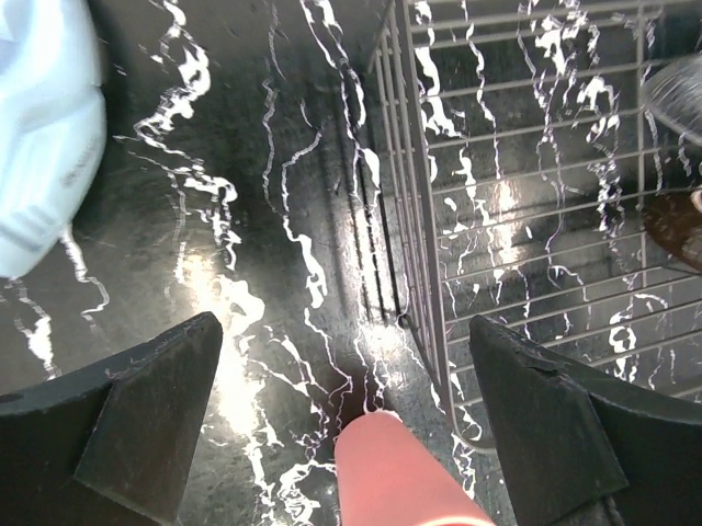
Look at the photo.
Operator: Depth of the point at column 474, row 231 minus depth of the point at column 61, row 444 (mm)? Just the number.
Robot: 252
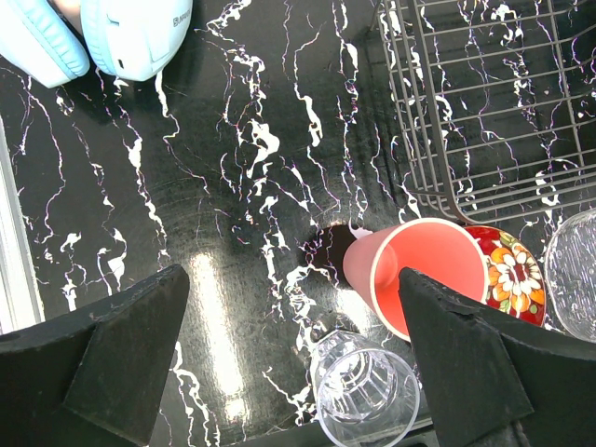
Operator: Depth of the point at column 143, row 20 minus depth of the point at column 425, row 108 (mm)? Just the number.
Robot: -117
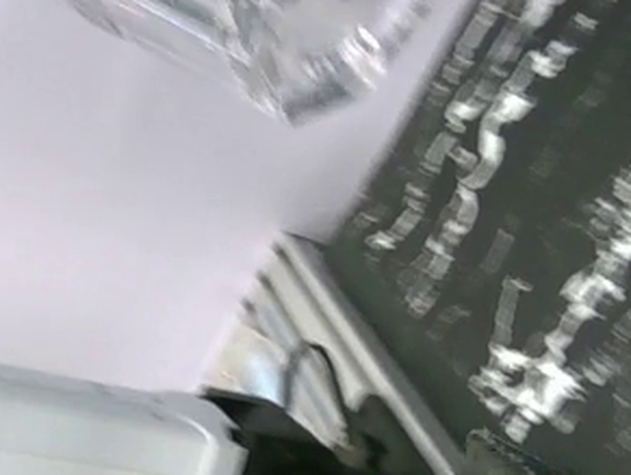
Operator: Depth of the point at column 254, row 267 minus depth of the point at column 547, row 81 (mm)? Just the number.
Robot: 215
